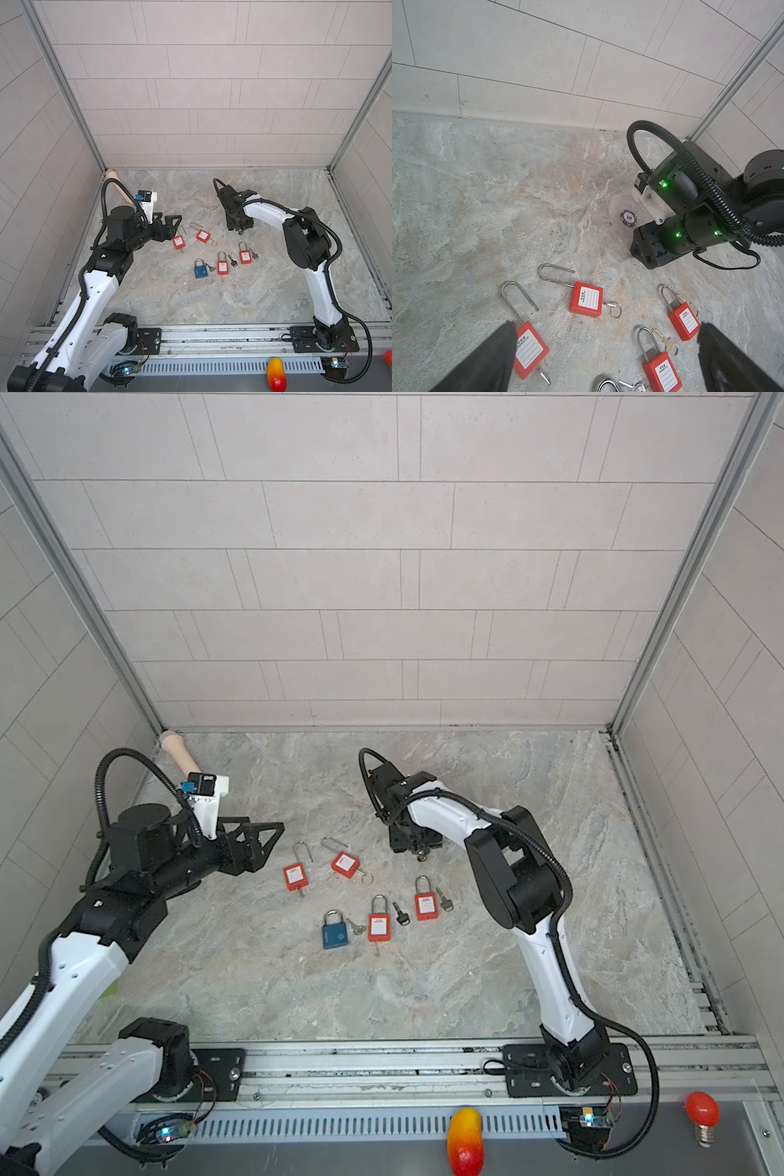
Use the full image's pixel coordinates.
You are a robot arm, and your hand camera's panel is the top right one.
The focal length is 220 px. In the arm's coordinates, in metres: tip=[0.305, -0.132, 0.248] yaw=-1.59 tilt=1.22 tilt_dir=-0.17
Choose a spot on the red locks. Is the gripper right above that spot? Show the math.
Red locks: pixel (587, 301)
Spot straight below the gripper: (524, 387)
Offset right in the picture ≈ 0.065 m
Offset up in the picture ≈ 0.096 m
Picture right, in the arm's axes = (cos(yaw), sin(yaw)) = (cos(-1.59), sin(-1.59)) = (-0.019, -1.000)
Picture up, in the arm's axes = (-sin(yaw), cos(yaw)) = (1.000, -0.019)
Move = offset right × picture right + offset up × picture up = 0.065 × (-0.019, -1.000) + 0.096 × (1.000, -0.019) = (0.095, -0.067) m
Target = tip + move = (0.305, -0.132) + (0.095, -0.067) = (0.400, -0.199) m
Length of the move = √(0.095² + (-0.067)²) = 0.116 m
Lined up (within 0.02 m)? 0.116 ≥ 0.02, so no
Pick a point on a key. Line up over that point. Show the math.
Key: pixel (670, 346)
Spot straight below the gripper: (524, 387)
Offset right in the picture ≈ 0.221 m
Offset up in the picture ≈ 0.054 m
Picture right, in the arm's axes = (cos(yaw), sin(yaw)) = (cos(-1.59), sin(-1.59)) = (-0.019, -1.000)
Picture up, in the arm's axes = (-sin(yaw), cos(yaw)) = (1.000, -0.019)
Move = offset right × picture right + offset up × picture up = 0.221 × (-0.019, -1.000) + 0.054 × (1.000, -0.019) = (0.050, -0.222) m
Target = tip + move = (0.305, -0.132) + (0.050, -0.222) = (0.355, -0.354) m
Length of the move = √(0.050² + (-0.222)²) = 0.228 m
Lined up before moving (within 0.02 m)? 0.228 ≥ 0.02, so no
